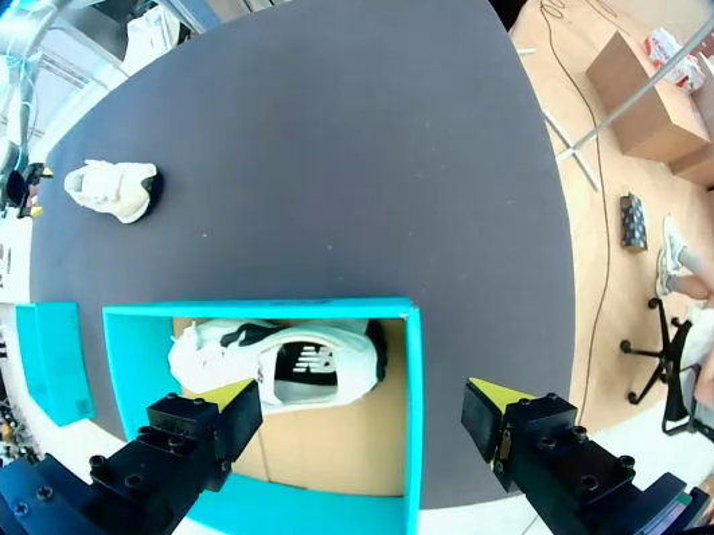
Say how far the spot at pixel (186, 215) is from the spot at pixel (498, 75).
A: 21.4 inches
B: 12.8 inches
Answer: A
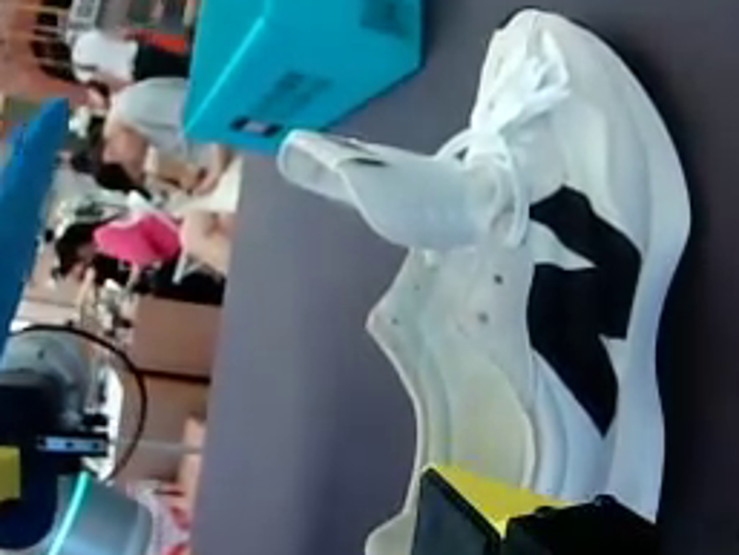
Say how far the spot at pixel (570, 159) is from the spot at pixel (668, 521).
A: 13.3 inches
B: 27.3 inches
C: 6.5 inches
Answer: C
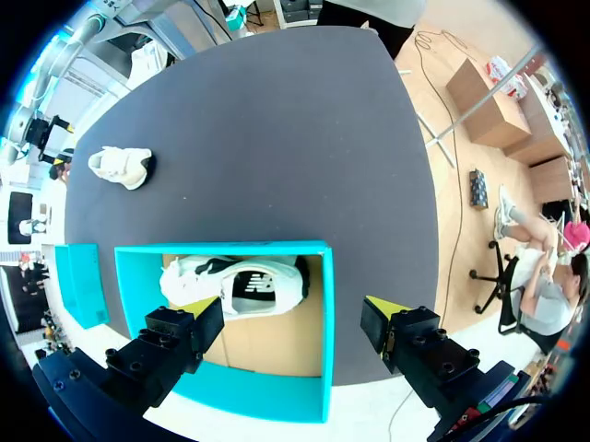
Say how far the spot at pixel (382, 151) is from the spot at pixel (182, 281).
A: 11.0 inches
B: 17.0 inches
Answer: B
